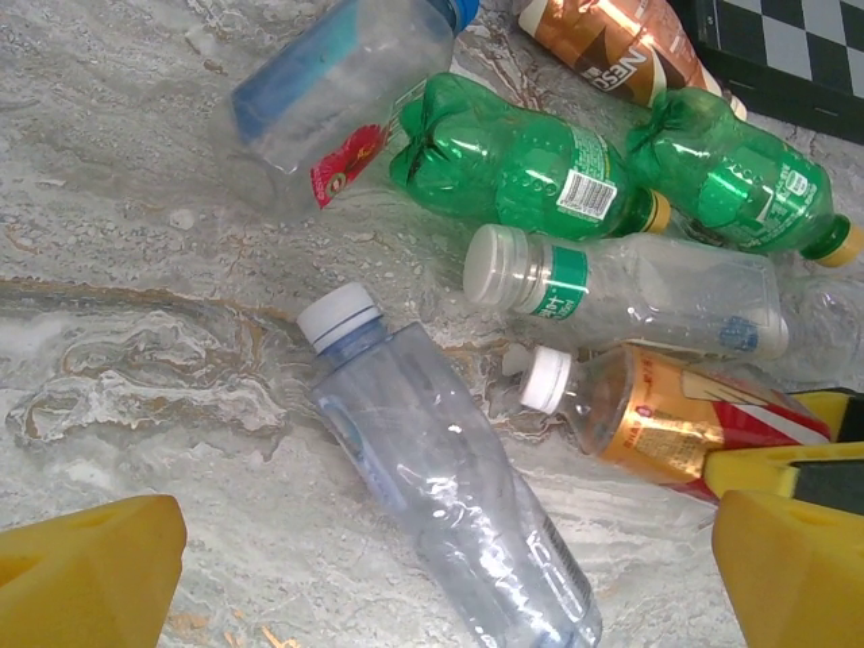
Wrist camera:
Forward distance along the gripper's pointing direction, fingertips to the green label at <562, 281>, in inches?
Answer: 6.4
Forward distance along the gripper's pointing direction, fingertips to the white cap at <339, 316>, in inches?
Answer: 4.9
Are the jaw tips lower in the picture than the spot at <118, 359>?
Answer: yes
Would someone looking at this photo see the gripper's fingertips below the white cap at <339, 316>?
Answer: yes
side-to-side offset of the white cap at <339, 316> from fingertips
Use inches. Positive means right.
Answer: -1.7
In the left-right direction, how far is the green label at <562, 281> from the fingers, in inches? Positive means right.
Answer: +2.1
